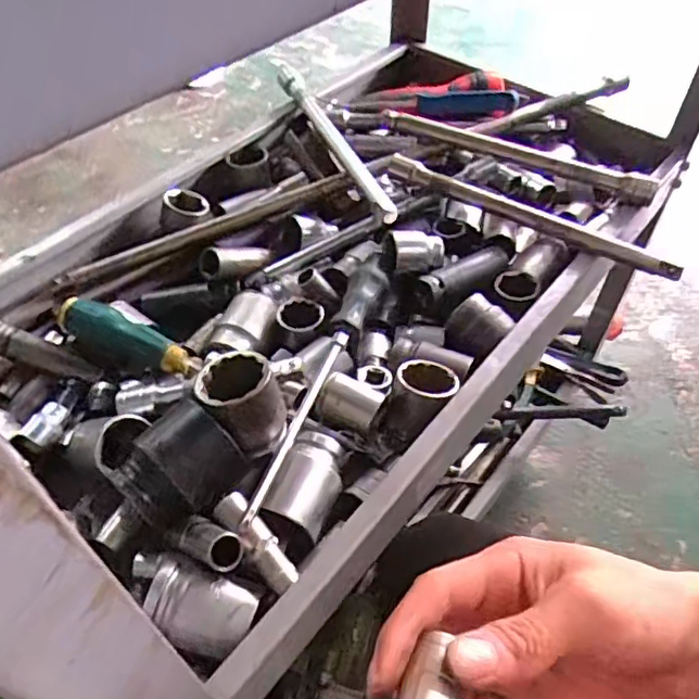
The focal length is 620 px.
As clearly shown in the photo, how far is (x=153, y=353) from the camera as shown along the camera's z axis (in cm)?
44.4

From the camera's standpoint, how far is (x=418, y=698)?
0.19m

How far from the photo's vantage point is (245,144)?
621 mm

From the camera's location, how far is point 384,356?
46.3 centimetres

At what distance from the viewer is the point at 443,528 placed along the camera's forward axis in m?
0.58

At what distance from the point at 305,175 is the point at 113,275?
199 mm

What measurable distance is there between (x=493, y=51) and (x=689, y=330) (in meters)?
1.82

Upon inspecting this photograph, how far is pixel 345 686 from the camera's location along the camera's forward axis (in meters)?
0.53

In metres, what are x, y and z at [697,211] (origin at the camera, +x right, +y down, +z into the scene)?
(0.592, -0.235, 1.053)

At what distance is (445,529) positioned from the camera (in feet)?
1.92

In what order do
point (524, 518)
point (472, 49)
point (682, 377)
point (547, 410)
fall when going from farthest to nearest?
point (472, 49), point (682, 377), point (524, 518), point (547, 410)

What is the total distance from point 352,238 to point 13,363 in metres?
0.28

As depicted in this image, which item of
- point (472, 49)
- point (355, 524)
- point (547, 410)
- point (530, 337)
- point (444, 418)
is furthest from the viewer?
point (472, 49)

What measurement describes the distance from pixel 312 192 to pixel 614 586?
42.1 centimetres

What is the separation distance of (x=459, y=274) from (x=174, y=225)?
0.828 ft

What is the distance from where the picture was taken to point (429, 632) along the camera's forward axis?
21.5 centimetres

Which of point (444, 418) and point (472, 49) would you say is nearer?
point (444, 418)

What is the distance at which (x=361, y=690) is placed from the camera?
0.52m

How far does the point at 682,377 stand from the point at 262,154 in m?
0.82

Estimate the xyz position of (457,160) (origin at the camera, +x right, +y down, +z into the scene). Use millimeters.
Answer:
(106, -185, 606)

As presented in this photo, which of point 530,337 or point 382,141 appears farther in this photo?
point 382,141

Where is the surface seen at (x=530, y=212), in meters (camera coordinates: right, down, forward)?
(0.150, -0.114, 0.513)

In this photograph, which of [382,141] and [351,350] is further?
[382,141]
